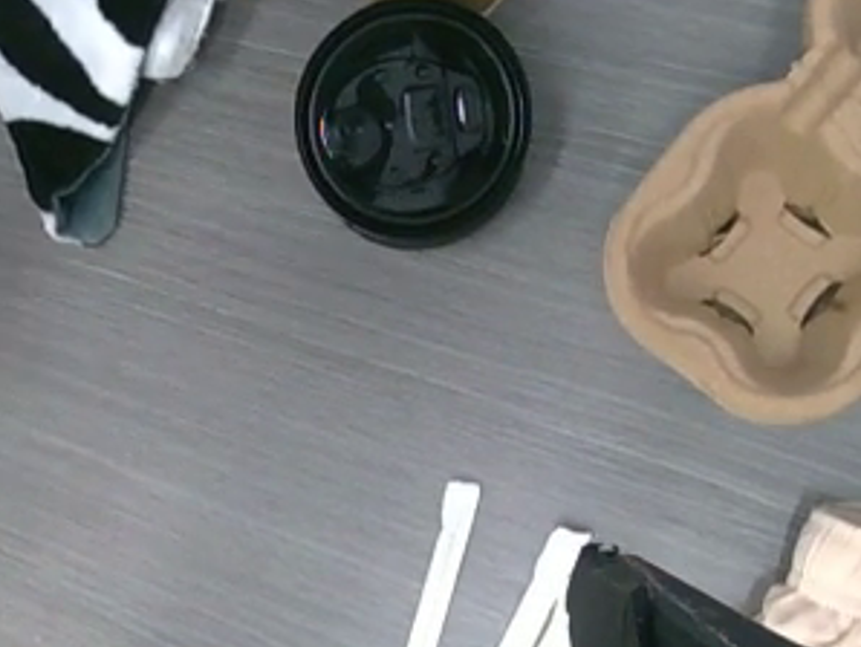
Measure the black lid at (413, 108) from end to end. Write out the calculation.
Actual size ≈ 9.1 cm
Opposite edges: (413, 1), (413, 246)
Size in pixels = 246 − 1 = 245 px
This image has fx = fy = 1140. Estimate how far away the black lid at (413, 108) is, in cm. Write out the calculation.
Distance = focal length × actual size / size in pixels = 1140 × 9.1 / 245 = 42.3 cm
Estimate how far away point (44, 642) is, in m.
0.539
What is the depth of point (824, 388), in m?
0.383
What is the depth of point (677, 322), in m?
0.400
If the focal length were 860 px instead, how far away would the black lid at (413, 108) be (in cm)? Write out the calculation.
Distance = focal length × actual size / size in pixels = 860 × 9.1 / 245 = 31.9 cm
